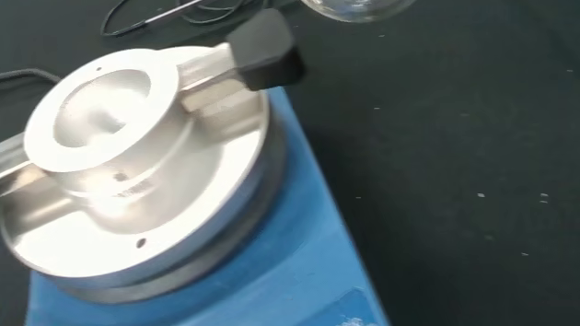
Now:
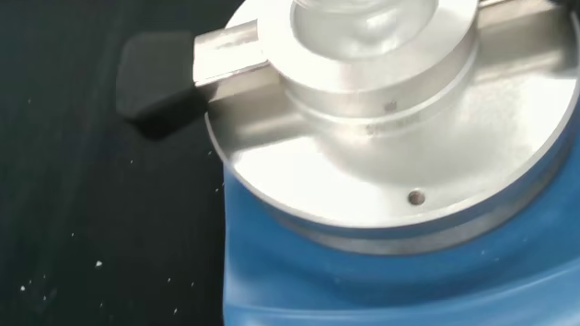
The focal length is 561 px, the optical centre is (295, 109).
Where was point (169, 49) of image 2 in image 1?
out of view
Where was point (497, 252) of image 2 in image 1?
[227, 279]
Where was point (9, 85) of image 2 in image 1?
out of view
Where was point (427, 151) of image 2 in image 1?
[156, 206]
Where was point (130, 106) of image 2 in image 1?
out of view
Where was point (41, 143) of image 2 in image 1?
out of view
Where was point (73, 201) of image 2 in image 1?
out of view
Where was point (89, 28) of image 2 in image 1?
out of view
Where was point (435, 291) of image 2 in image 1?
[175, 318]
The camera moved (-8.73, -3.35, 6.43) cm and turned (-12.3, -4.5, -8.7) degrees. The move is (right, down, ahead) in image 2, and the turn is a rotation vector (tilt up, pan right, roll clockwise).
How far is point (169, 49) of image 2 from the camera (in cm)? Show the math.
Match in image 1: out of view, so can't triangulate
Estimated depth ~ 21.6 cm
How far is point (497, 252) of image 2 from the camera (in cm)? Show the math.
Match in image 1: (227, 279)
Lens distortion: small
Corrected for the turn = (227, 279) rotated by (12.3, 4.5, 8.7) degrees = (258, 145)
Shift in x = 258 - 497 = -239 px
Pixels from centre = 258 - 295 = -37 px
Depth = (focal length * move right - pixels from centre * move ahead) / shift = (561 * (-8.73) - (-37) * 6.43) / (-239) = (-4897.53 - (-237.91)) / (-239) = -4659.62 / (-239) = 19.5 cm
